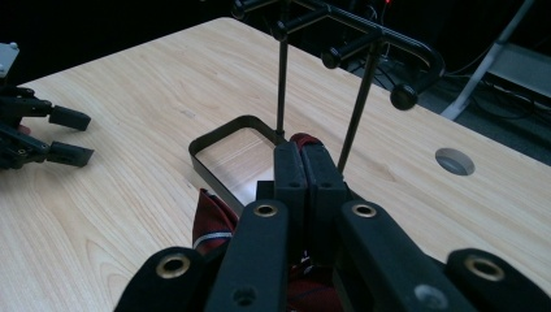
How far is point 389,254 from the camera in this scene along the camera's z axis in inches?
2.26

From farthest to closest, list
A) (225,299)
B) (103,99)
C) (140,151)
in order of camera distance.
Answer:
(103,99)
(140,151)
(225,299)

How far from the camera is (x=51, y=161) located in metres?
0.332

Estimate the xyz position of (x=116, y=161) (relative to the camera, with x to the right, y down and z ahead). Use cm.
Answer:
(-19.0, 0.6, 33.7)

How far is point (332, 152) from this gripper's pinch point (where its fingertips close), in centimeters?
26.4

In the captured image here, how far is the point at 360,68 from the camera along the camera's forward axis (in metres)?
1.745

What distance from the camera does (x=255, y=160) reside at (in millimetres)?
339

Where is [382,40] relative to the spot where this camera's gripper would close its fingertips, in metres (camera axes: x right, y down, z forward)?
(0.061, -0.083, 0.069)

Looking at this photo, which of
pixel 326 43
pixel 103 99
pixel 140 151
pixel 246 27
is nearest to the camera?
pixel 140 151

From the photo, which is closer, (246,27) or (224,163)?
(224,163)

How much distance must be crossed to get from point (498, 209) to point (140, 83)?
51.7 centimetres

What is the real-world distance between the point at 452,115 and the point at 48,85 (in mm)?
1630

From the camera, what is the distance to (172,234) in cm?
27.8

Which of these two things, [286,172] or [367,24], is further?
[367,24]

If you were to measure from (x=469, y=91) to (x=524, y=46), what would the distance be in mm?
263

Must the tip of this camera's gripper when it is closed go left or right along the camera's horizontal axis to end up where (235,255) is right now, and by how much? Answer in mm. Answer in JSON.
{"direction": "left", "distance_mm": 17}

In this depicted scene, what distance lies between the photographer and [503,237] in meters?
0.297

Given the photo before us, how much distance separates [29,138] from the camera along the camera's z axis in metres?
0.282

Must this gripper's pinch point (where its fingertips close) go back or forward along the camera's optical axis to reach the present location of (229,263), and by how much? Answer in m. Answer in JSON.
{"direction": "back", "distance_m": 0.056}

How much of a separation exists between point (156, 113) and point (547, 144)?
1794 mm

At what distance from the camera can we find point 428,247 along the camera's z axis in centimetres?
28.3

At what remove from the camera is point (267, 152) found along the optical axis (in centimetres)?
34.8

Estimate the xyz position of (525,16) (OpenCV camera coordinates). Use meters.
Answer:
(1.082, -0.605, 1.210)

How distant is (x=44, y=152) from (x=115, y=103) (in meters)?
0.147

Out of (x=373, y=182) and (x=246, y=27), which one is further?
(x=246, y=27)

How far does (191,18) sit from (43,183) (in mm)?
1021

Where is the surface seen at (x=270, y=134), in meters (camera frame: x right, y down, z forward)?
(-0.004, -0.028, 0.357)
